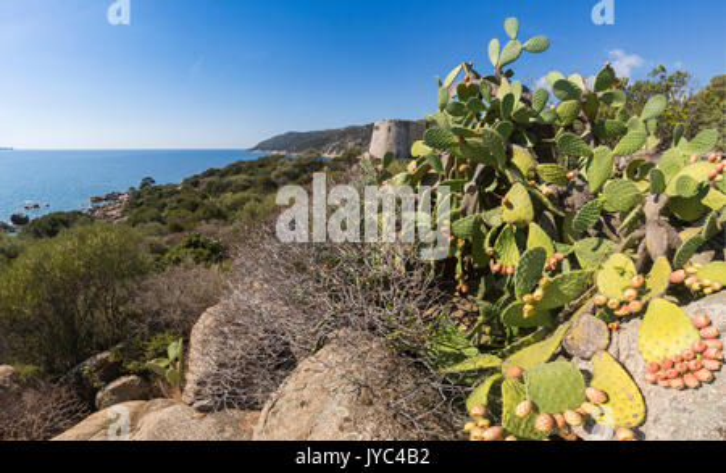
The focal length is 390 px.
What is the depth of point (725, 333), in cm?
155.8
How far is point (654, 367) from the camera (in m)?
1.550
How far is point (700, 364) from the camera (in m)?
1.510
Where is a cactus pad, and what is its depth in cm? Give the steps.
Location: (617, 393)
Endpoints: (600, 352), (631, 426)
Span in the image = √((631 - 600)² + (426 - 352)²) = 80 px
True span ≈ 32.0 cm
Depth = focal length × true span / span in the image = 390 × 32.0 / 80 = 156.0 cm
